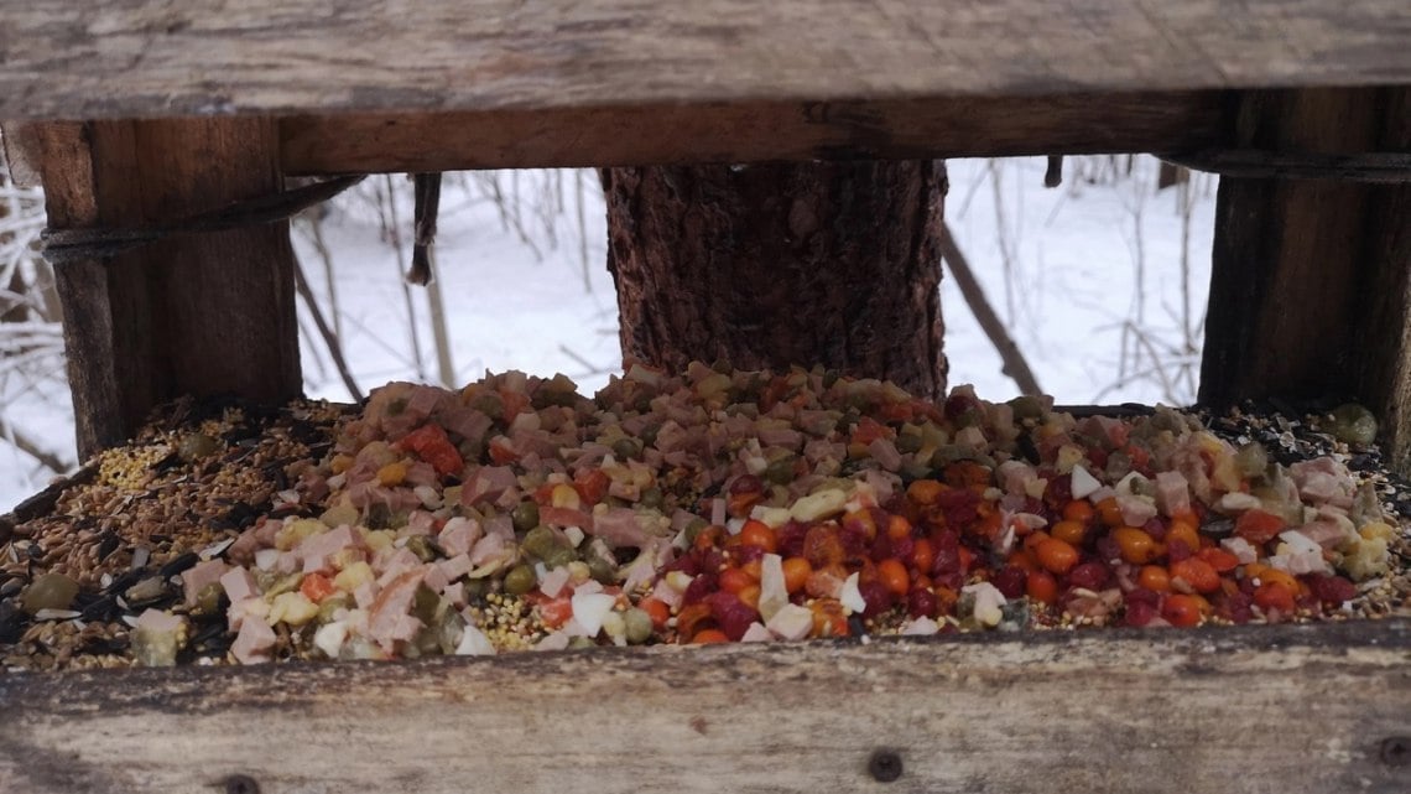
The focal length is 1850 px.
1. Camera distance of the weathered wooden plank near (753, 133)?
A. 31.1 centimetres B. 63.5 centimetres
B. 63.5 centimetres
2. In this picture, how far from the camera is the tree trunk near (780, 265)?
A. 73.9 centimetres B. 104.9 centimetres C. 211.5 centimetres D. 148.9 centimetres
A. 73.9 centimetres
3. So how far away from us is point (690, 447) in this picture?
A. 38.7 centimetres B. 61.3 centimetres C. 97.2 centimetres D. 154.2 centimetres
B. 61.3 centimetres
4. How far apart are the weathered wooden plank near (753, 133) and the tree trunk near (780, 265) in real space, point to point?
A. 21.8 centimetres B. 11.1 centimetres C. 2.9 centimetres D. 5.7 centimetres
B. 11.1 centimetres
